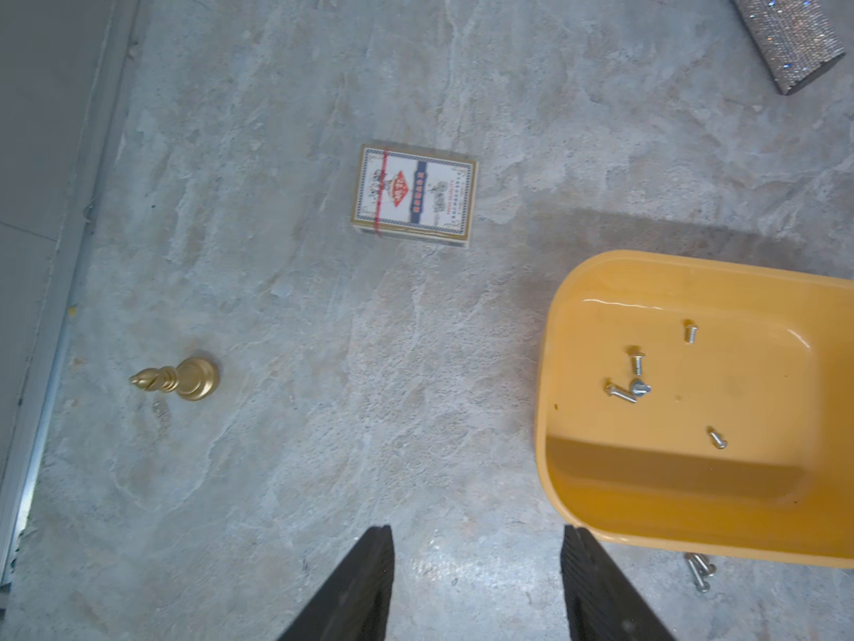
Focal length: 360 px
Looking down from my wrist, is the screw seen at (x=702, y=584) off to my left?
no

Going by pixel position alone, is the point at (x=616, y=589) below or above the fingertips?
Below.

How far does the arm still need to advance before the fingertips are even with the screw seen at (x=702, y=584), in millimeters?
94 millimeters.

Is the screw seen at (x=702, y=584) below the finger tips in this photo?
Yes.

